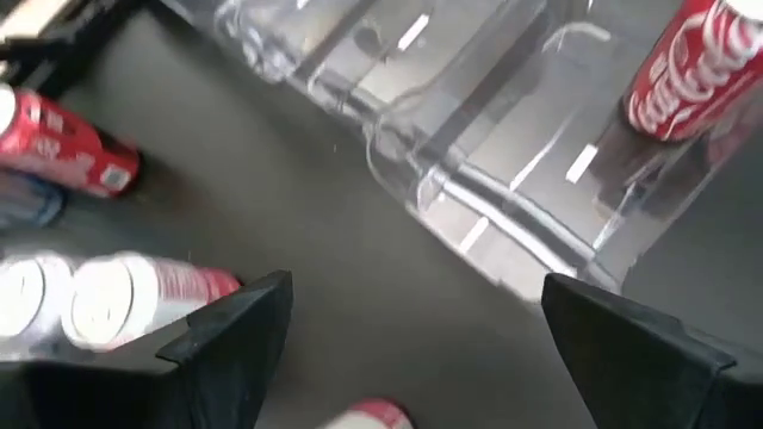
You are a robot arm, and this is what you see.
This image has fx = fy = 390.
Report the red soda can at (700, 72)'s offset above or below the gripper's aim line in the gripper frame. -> Up by 57 mm.
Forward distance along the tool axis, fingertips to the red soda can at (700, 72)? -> Around 145 mm.
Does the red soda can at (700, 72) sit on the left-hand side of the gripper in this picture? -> Nope.
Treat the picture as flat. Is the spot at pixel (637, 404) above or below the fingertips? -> Below.
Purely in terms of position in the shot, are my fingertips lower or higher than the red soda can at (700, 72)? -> Lower.
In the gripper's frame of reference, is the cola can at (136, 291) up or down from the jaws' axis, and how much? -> Down by 80 mm.
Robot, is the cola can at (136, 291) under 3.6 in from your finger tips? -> Nope.
